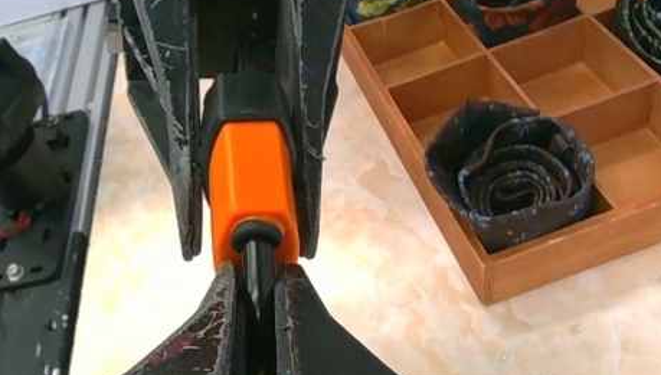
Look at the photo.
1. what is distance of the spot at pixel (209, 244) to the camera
The spot at pixel (209, 244) sits about 479 mm away.
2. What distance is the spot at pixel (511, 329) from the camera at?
Roughly 394 mm.
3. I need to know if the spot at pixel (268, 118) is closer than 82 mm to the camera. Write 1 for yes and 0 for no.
0
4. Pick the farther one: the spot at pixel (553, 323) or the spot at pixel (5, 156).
The spot at pixel (5, 156) is further away.
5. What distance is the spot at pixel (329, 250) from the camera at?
About 458 mm from the camera.
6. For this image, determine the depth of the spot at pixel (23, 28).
746 mm or so.
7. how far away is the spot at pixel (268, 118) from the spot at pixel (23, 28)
They're about 724 mm apart.
